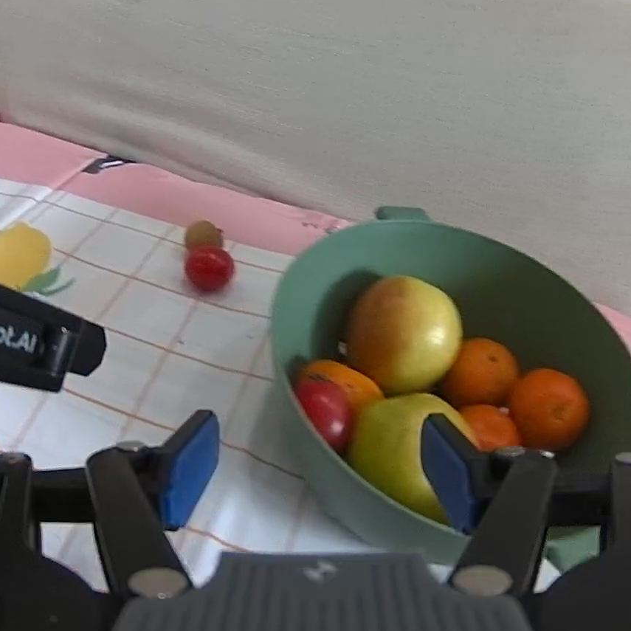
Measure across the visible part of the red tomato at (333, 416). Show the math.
Physical size ≈ 3.2 cm
Opposite edges: (310, 378), (348, 440)
Size in the image = √((348 − 310)² + (440 − 378)²) = 73 px
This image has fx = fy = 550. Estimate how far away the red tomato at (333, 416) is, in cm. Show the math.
Depth = focal length × physical size ÷ size in the image = 550 × 3.2 ÷ 73 = 24.1 cm
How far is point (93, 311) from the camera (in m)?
0.311
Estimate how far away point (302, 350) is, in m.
0.290
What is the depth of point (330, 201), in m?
0.487
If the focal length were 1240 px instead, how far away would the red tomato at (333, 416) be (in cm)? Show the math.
Depth = focal length × physical size ÷ size in the image = 1240 × 3.2 ÷ 73 = 54.4 cm
